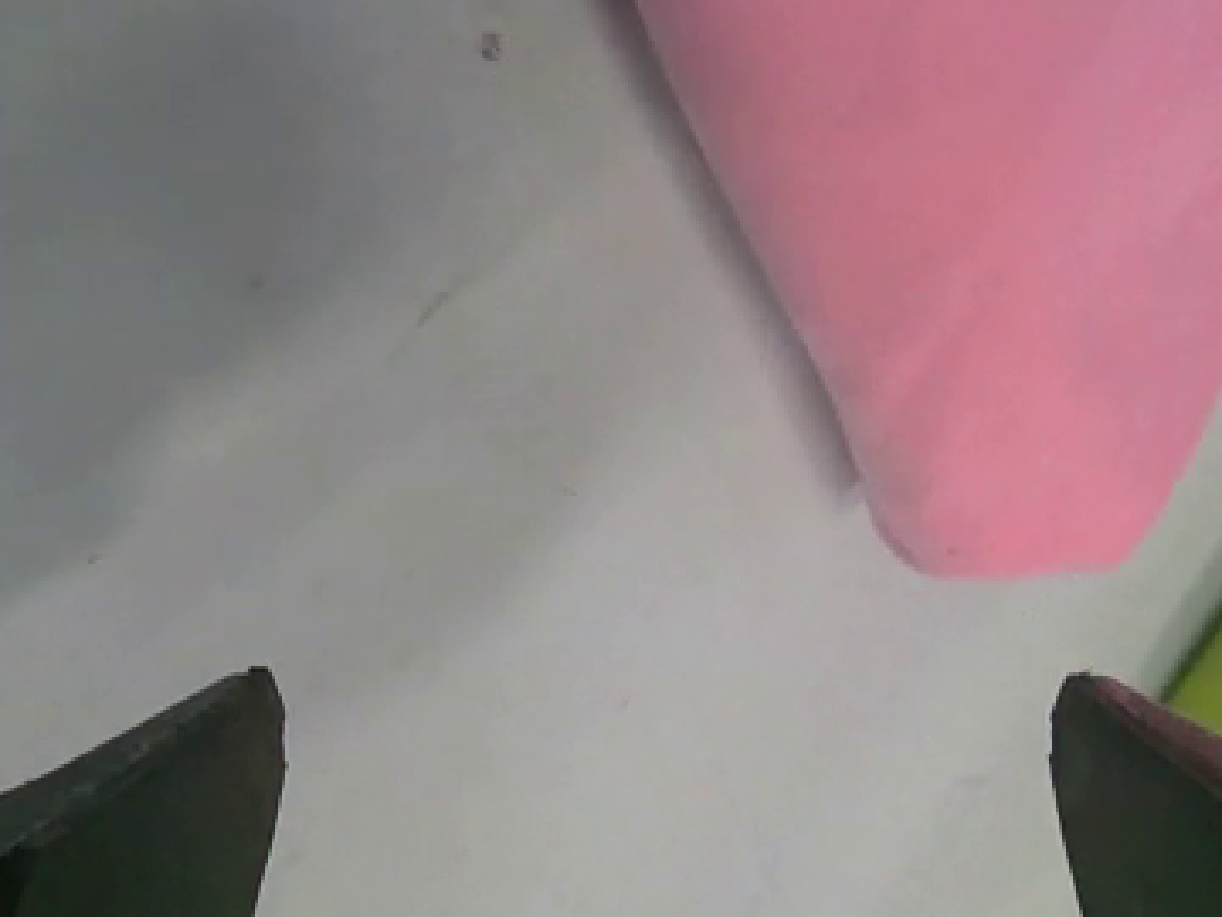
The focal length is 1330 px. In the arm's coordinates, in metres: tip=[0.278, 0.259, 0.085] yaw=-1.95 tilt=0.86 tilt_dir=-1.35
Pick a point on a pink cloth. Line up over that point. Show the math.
Pink cloth: pixel (1023, 8)
Going straight down, the gripper lands at: (342, 514)
Gap right in the image ~ 0.103 m
Gap up in the image ~ 0.067 m
Image right, in the arm's axes = (cos(yaw), sin(yaw)) = (cos(-1.95), sin(-1.95)) = (-0.370, -0.929)
Image up, in the arm's axes = (-sin(yaw), cos(yaw)) = (0.929, -0.370)
Move = gap right * image right + gap up * image up = 0.103 * (-0.370, -0.929) + 0.067 * (0.929, -0.370) = (0.024, -0.120) m
New position = tip + move = (0.278, 0.259) + (0.024, -0.120) = (0.302, 0.139) m
Length of the move = sqrt(0.024**2 + (-0.120)**2) = 0.122 m
Already lined up (within 0.02 m)? 0.122 >= 0.02, so no
